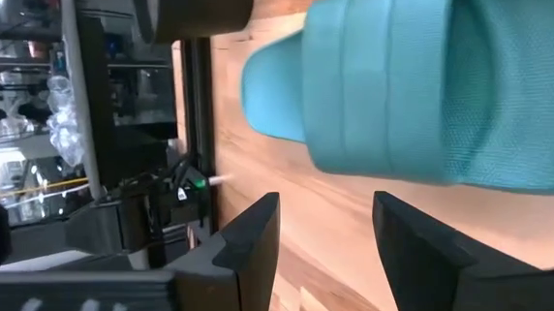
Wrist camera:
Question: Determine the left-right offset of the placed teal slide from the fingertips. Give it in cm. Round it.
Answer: Right by 4 cm

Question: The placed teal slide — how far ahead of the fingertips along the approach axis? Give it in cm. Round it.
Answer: 4 cm

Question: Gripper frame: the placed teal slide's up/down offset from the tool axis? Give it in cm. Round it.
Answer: Up by 4 cm

